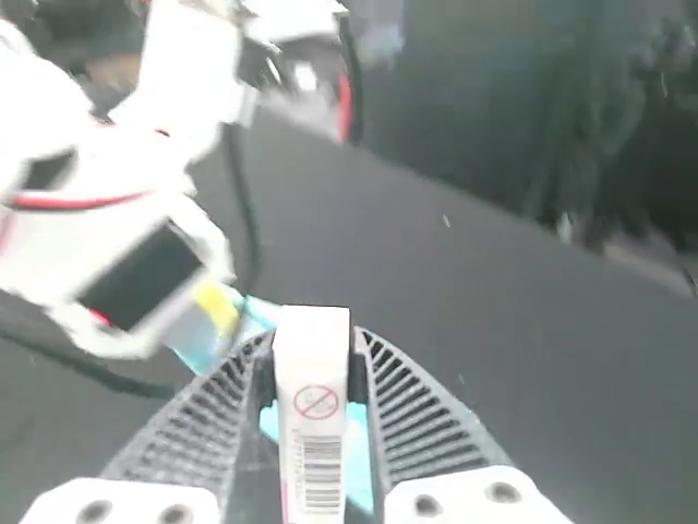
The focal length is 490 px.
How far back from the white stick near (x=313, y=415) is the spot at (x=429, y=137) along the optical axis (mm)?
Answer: ~584 millimetres
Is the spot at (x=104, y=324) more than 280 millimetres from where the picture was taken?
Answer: no
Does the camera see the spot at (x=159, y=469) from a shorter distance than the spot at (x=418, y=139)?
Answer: yes
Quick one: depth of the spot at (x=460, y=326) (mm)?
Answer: ~404 millimetres
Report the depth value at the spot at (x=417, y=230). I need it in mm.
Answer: ~487 millimetres
